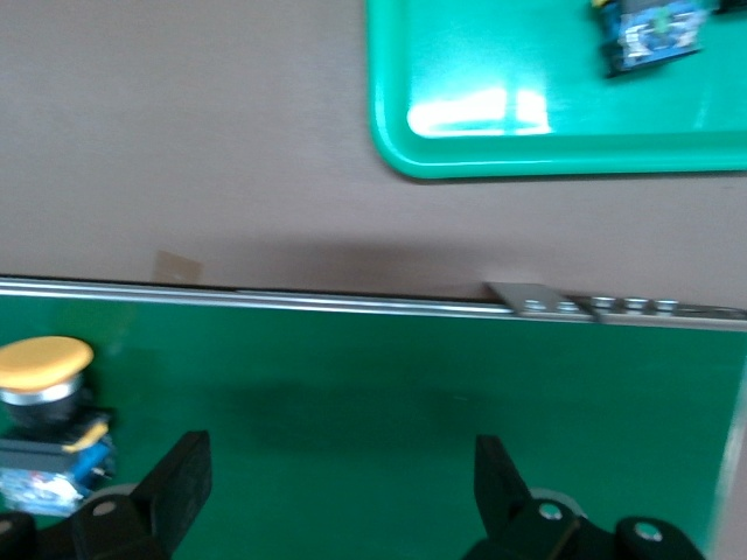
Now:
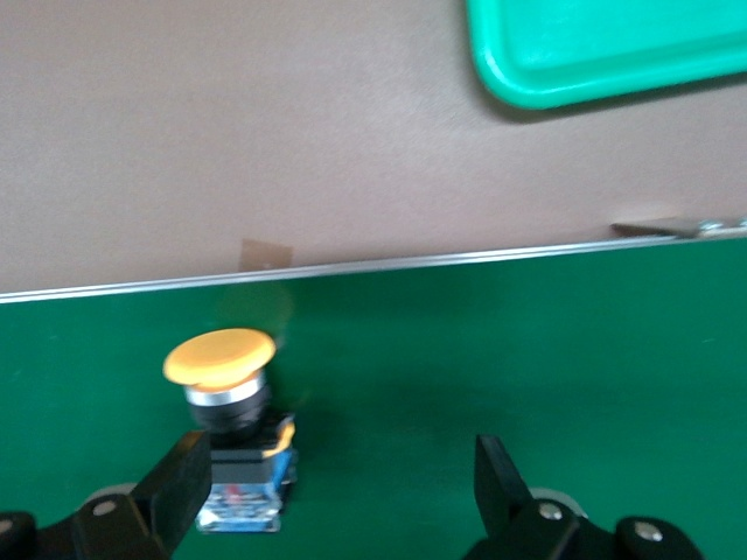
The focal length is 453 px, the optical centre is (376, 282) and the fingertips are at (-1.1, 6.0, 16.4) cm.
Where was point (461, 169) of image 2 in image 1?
[356, 216]
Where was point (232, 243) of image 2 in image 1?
[148, 252]
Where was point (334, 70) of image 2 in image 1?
[255, 112]
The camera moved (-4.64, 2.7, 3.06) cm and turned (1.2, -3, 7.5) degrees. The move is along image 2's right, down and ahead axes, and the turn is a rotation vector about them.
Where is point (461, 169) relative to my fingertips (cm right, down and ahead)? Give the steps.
In image 1: (356, 216)
Lens distortion: small
Without the rotation = (356, 216) rotated by (-1.2, 3, -7.5) degrees = (372, 227)
Disparity in x = 372 − 461 = -89 px
Pixels from centre = 372 − 376 = -4 px
Depth = (focal length × move right − pixels from centre × move ahead) ÷ disparity = (453 × (-4.64) − (-4) × 3.06) ÷ (-89) = (-2101.92 − (-12.24)) ÷ (-89) = -2089.68 ÷ (-89) = 23.5 cm
Right of the camera = (x − centre x) × depth ÷ focal length = (461 − 376) × 23.5 ÷ 453 = 4.4 cm
Down from the camera = (y − centre y) × depth ÷ focal length = (169 − 282) × 23.5 ÷ 453 = -5.9 cm
Offset = (right, down, depth) − fingertips = (4.4, -5.9, 23.5) − (-1.1, 6.0, 16.4) = (5.5, -11.9, 7.1) cm
Between the fingers? no
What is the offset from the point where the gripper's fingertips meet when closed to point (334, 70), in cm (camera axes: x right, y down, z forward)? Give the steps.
In image 1: (255, 112)
Lens distortion: small
Without the rotation = (255, 112) rotated by (-1.2, 3, -7.5) degrees = (261, 140)
Disparity in x = 261 − 334 = -73 px
Pixels from centre = 261 − 376 = -115 px
Depth = (focal length × move right − pixels from centre × move ahead) ÷ disparity = (453 × (-4.64) − (-115) × 3.06) ÷ (-73) = (-2101.92 − (-351.9)) ÷ (-73) = -1750.02 ÷ (-73) = 24.0 cm
Right of the camera = (x − centre x) × depth ÷ focal length = (334 − 376) × 24.0 ÷ 453 = -2.2 cm
Down from the camera = (y − centre y) × depth ÷ focal length = (70 − 282) × 24.0 ÷ 453 = -11.2 cm
Offset = (right, down, depth) − fingertips = (-2.2, -11.2, 24.0) − (-1.1, 6.0, 16.4) = (-1.1, -17.2, 7.6) cm
Between the fingers? no
